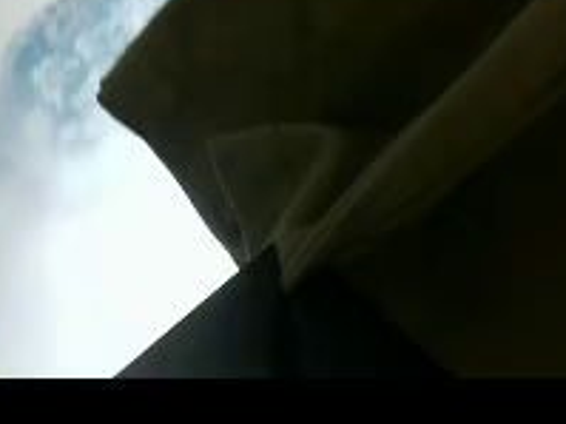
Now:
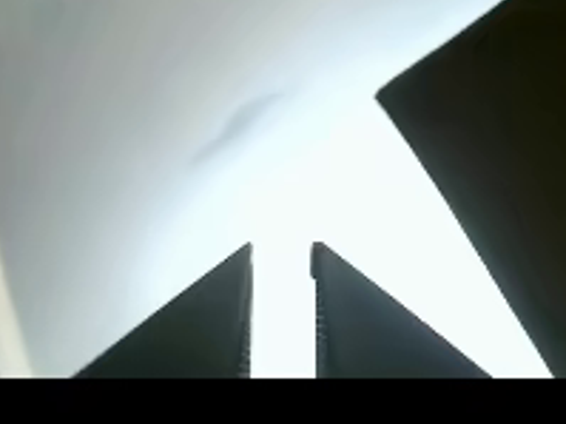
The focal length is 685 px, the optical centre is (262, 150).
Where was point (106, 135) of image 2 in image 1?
out of view
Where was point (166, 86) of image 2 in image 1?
out of view
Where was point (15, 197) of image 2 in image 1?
out of view
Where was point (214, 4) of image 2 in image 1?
out of view
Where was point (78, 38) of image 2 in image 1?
out of view
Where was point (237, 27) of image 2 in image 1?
out of view
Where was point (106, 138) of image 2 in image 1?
out of view
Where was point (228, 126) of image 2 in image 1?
out of view
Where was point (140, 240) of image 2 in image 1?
out of view
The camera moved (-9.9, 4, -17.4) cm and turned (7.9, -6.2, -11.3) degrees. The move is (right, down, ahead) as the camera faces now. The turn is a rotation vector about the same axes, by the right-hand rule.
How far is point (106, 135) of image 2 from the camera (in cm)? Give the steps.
Same point in image 1: out of view, so can't triangulate
Estimated depth ≈ 54.9 cm
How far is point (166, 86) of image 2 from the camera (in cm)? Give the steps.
Same point in image 1: out of view, so can't triangulate
Estimated depth ≈ 53.2 cm
